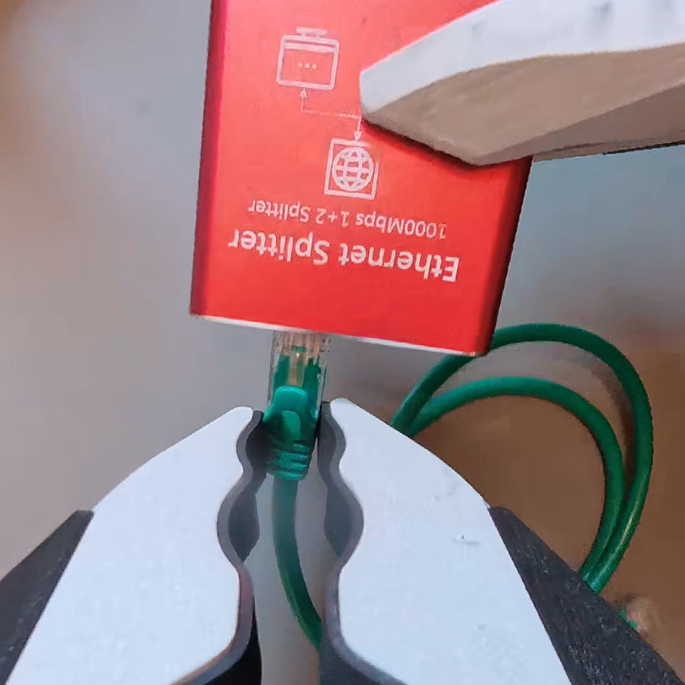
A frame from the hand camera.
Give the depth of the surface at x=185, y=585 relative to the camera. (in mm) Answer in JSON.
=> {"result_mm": 74}
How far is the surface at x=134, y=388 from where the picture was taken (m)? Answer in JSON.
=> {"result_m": 0.171}
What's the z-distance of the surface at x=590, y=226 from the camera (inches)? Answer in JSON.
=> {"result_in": 8.8}
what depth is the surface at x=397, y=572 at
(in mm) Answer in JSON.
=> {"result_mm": 79}
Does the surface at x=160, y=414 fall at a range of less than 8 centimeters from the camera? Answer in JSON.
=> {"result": false}
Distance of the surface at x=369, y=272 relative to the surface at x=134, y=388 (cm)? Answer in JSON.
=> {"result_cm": 9.6}
